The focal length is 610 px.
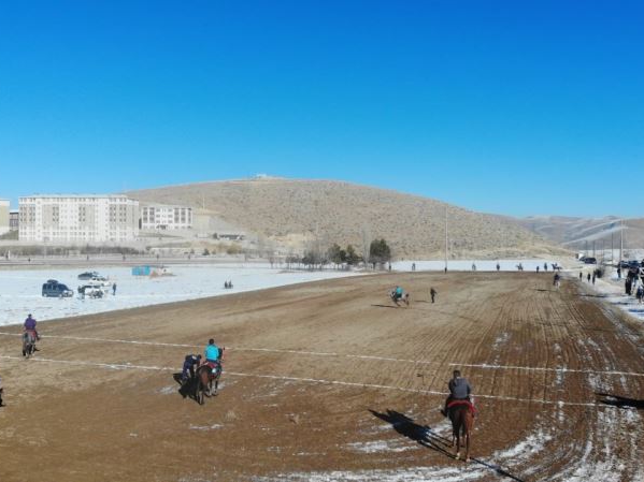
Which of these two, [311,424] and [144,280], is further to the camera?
[144,280]

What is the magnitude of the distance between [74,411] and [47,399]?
65.8 inches

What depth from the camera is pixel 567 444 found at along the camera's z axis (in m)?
12.8

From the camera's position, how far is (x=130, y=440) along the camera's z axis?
504 inches

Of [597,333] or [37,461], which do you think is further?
[597,333]

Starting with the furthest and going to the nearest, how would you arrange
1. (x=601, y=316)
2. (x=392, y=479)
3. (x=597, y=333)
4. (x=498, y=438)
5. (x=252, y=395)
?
(x=601, y=316) → (x=597, y=333) → (x=252, y=395) → (x=498, y=438) → (x=392, y=479)

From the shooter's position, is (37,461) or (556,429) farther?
(556,429)

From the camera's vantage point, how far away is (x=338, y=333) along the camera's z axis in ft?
94.3

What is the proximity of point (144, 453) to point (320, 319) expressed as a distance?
2246 cm

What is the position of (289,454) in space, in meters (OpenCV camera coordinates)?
(-0.64, 4.20, 12.00)

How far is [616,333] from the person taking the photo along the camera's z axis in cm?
2901

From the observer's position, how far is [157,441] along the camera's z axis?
1275 cm

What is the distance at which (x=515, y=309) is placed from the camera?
39267mm

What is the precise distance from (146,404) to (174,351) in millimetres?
7910

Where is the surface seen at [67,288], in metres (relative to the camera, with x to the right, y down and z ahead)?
(-20.12, 3.75, 48.01)

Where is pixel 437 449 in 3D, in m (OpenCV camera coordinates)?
(2.32, 4.21, 12.41)

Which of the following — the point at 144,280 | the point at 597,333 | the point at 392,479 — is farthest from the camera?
the point at 144,280

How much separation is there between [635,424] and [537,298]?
34236mm

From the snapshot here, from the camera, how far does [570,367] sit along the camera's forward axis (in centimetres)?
2066

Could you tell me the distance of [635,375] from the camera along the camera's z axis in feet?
64.0

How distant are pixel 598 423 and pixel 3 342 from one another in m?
22.6

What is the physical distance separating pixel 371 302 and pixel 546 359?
2221cm

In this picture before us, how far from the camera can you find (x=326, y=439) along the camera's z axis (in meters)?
12.9
